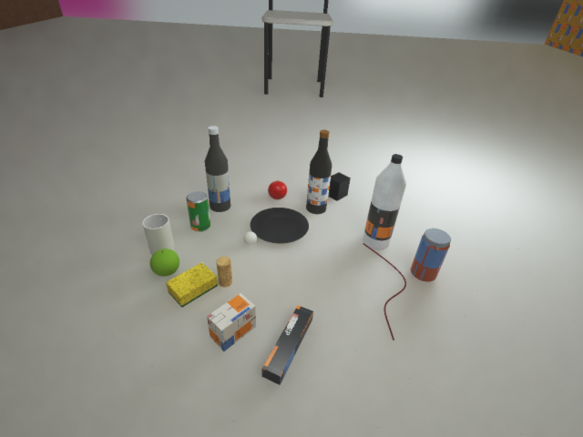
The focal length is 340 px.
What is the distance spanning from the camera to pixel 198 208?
107.7 centimetres

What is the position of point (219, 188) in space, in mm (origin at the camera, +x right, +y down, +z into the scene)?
(-247, -104, 1171)

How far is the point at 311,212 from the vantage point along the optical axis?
4.110 feet

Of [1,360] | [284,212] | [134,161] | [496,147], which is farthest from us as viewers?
[496,147]

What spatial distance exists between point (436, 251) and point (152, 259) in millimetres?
773

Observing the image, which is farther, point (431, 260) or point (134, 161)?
point (134, 161)

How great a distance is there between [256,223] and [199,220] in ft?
0.614

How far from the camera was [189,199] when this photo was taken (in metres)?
1.070

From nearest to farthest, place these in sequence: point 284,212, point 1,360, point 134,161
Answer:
point 1,360 < point 284,212 < point 134,161

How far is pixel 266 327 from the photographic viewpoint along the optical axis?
85.3cm

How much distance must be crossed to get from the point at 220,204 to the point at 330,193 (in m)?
0.422

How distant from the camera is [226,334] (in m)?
0.767

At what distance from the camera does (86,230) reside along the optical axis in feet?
3.656

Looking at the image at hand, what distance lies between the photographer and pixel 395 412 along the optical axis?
2.308 feet

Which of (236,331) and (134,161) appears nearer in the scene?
(236,331)

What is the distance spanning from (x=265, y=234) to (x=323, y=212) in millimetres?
252

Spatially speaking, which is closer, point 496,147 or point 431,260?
point 431,260

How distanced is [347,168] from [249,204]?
0.516m

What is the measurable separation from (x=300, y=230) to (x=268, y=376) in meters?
0.516

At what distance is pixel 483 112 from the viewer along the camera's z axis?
7.432 feet

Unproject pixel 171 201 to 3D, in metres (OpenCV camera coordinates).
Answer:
(-0.444, -0.062, 1.270)

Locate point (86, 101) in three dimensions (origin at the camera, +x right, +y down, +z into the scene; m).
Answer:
(-1.240, -0.707, 2.070)

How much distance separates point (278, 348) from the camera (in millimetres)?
769
